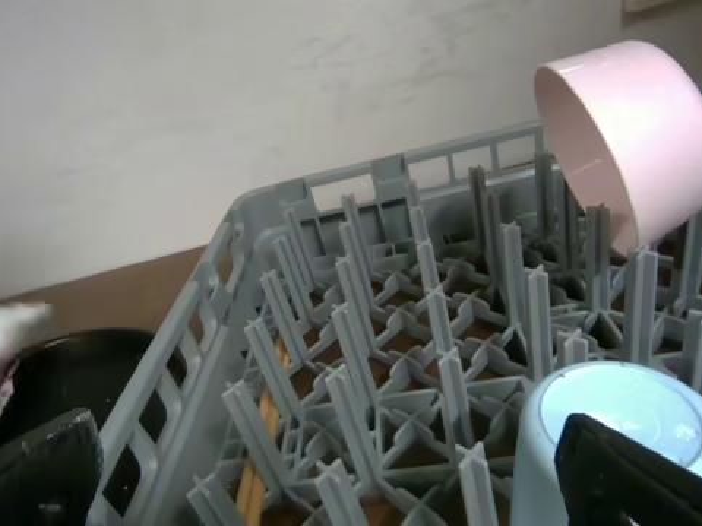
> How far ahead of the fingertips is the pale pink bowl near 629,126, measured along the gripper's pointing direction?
156 millimeters
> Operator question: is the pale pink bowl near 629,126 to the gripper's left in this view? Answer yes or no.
No
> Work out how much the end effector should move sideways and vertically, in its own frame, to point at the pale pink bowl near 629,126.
Right: 143 millimeters and up: 37 millimeters
